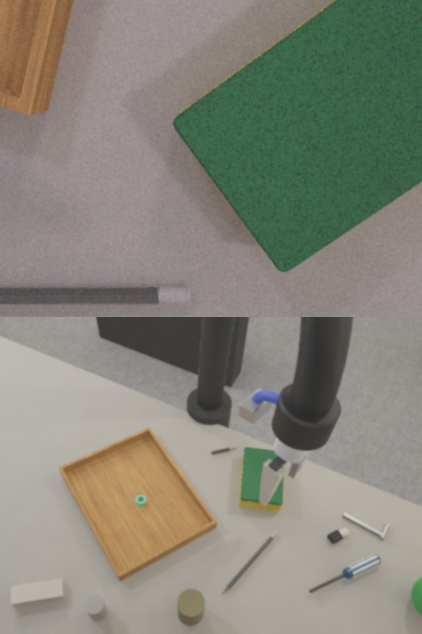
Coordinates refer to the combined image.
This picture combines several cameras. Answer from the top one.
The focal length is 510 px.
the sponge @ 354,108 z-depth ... 7in.
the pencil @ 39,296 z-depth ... 9in.
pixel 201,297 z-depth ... 9in.
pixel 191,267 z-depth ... 9in.
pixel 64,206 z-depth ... 9in.
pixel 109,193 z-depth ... 9in.
